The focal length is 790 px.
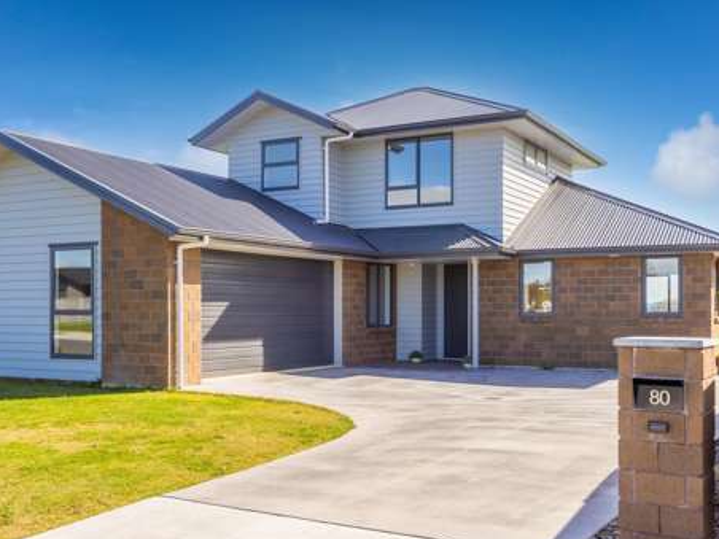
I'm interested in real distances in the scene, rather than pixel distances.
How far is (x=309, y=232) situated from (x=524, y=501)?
11528mm

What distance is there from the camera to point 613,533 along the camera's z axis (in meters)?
5.06

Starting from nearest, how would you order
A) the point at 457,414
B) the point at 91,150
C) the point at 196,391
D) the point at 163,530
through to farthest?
the point at 163,530, the point at 457,414, the point at 196,391, the point at 91,150

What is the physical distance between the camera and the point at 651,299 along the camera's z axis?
1719 centimetres

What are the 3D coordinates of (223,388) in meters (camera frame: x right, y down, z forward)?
(-2.30, 2.02, 13.25)

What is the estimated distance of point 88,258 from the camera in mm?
14142

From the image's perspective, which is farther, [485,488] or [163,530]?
[485,488]

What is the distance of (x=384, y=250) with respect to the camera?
17991 mm

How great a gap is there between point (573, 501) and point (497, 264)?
12658 millimetres

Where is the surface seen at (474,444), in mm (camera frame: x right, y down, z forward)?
(1183, 1804, 8232)

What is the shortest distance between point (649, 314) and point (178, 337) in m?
9.93

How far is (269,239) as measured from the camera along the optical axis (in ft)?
48.1

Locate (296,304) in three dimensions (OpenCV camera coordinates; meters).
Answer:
(-1.33, 0.74, 16.72)

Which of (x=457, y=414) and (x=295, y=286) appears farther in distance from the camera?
(x=295, y=286)

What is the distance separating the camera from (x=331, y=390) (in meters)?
13.2

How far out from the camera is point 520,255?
17898 mm

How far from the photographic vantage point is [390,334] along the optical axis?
756 inches

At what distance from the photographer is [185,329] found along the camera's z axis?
13.5 metres

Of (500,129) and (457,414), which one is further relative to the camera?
(500,129)

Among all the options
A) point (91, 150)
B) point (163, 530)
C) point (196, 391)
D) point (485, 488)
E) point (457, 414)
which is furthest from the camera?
point (91, 150)

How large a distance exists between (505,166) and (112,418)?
11588 mm

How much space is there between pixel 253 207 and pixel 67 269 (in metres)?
4.37

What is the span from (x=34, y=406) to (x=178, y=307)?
2963mm
